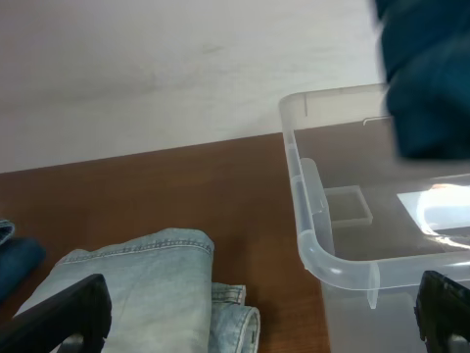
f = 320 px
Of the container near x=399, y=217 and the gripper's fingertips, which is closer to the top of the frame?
The container near x=399, y=217
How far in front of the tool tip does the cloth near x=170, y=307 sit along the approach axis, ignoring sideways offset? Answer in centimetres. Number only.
10.9
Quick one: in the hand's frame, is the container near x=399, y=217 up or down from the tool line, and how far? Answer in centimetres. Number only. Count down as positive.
13.1
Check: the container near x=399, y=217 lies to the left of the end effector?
No
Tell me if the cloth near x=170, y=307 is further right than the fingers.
No
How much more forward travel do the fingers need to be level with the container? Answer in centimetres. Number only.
24.0
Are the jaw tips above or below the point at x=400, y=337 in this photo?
Above
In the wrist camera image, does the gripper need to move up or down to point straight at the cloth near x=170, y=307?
down
